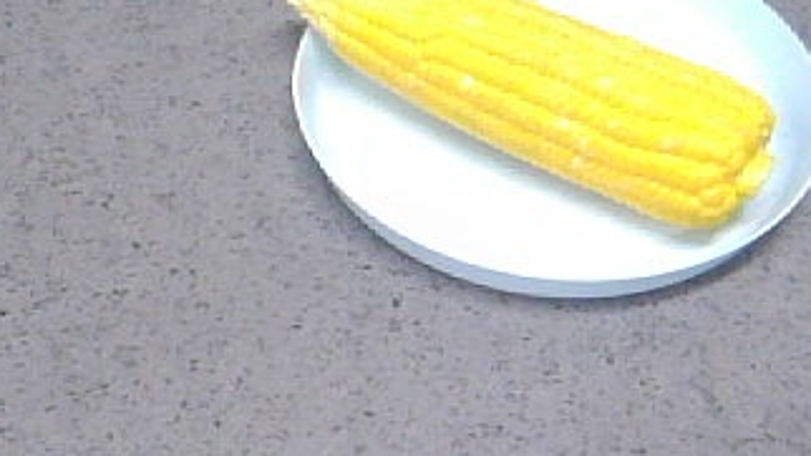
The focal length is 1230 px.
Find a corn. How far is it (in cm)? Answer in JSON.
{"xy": [656, 132], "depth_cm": 38.0}
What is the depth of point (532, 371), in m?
0.377
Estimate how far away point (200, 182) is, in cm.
42.6
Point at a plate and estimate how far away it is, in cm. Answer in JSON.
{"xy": [469, 210], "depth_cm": 41.3}
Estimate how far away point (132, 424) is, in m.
0.365
